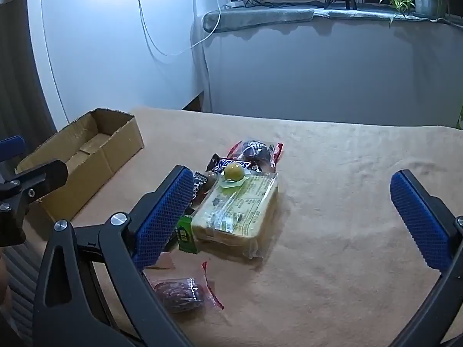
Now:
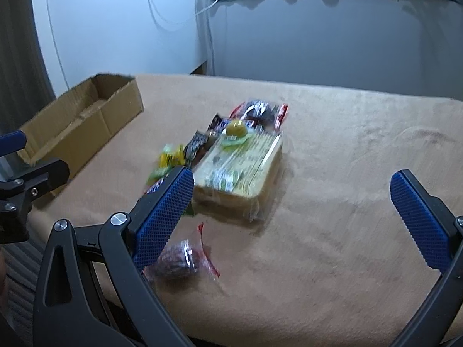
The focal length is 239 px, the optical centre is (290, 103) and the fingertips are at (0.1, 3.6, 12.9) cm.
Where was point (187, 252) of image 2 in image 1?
[193, 288]
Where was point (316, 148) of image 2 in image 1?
[310, 186]
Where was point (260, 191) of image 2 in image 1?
[257, 232]
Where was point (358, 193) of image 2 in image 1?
[351, 228]
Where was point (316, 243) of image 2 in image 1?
[311, 277]
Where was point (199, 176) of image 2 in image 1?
[200, 218]
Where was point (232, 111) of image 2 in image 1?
[229, 150]
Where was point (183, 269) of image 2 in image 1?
[190, 303]
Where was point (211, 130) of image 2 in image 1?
[210, 171]
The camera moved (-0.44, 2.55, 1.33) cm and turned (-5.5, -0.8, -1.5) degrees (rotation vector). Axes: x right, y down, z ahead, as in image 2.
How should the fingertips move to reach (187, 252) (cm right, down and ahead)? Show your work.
Same point in image 1: (193, 288)
Lens distortion: too large to triangulate
Depth by eye ≈ 16.4 cm
Right of the camera ≈ -9.0 cm
Down from the camera ≈ 13.1 cm
Offset = (right, down, depth) - fingertips = (-9.0, 13.1, 16.4) - (0.1, 3.6, 12.9) = (-9.1, 9.5, 3.5) cm
Is that point where the fingertips would close? no
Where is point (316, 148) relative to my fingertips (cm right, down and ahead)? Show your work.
Same point in image 1: (310, 186)
Lens distortion: too large to triangulate
Depth by eye ≈ 31.1 cm
Right of the camera ≈ 3.5 cm
Down from the camera ≈ 6.1 cm
Offset = (right, down, depth) - fingertips = (3.5, 6.1, 31.1) - (0.1, 3.6, 12.9) = (3.4, 2.5, 18.2) cm
Is that point where the fingertips would close? no
